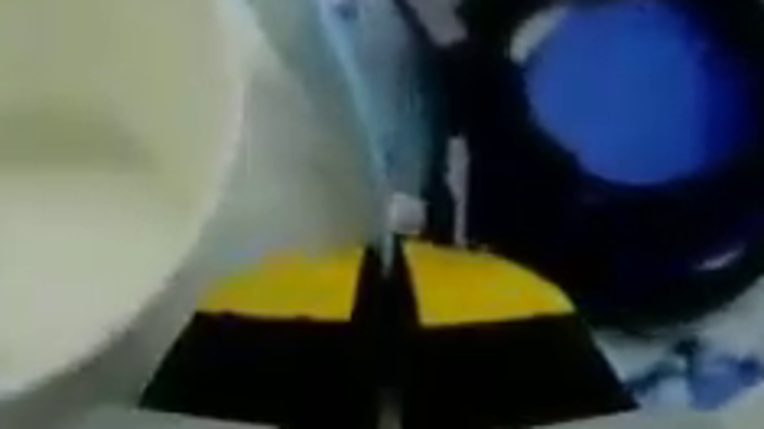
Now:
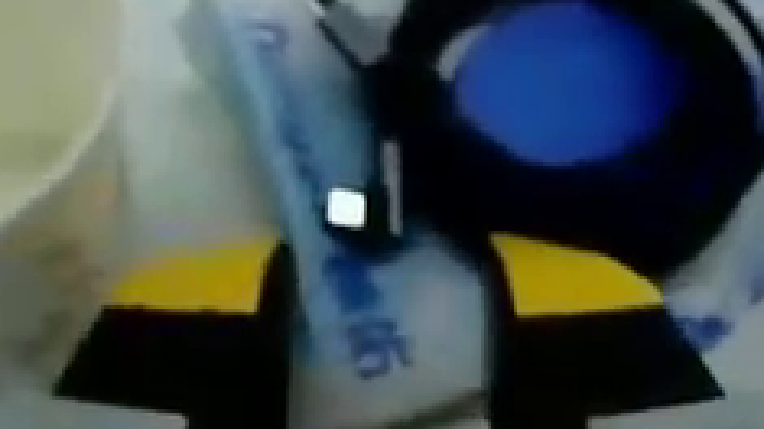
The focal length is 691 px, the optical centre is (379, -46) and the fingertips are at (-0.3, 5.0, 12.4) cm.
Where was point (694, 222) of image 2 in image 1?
[756, 260]
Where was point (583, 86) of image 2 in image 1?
[653, 94]
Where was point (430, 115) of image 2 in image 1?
[502, 111]
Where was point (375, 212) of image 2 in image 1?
[437, 220]
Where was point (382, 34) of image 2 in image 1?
[455, 10]
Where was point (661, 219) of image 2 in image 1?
[725, 255]
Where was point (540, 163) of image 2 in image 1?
[608, 179]
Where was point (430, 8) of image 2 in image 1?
out of view
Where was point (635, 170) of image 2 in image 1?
[705, 199]
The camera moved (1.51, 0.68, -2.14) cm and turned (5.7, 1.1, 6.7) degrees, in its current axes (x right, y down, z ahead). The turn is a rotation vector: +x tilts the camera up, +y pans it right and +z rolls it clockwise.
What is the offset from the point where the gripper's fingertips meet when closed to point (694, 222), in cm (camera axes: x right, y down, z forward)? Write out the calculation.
Same point in image 1: (756, 260)
Lens distortion: too large to triangulate
Depth by eye ≈ 14.8 cm
Right of the camera ≈ 7.8 cm
Down from the camera ≈ 6.6 cm
From the fingertips = (right, down, depth) - fingertips = (7.8, 6.6, 14.8) - (-0.3, 5.0, 12.4) = (8.1, 1.6, 2.4) cm
Between the fingers? no
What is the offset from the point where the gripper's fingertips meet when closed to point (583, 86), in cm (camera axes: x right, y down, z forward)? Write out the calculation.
Same point in image 1: (653, 94)
Lens distortion: too large to triangulate
Depth by eye ≈ 17.8 cm
Right of the camera ≈ 5.5 cm
Down from the camera ≈ 3.6 cm
From the fingertips = (right, down, depth) - fingertips = (5.5, 3.6, 17.8) - (-0.3, 5.0, 12.4) = (5.8, -1.4, 5.4) cm
Between the fingers? no
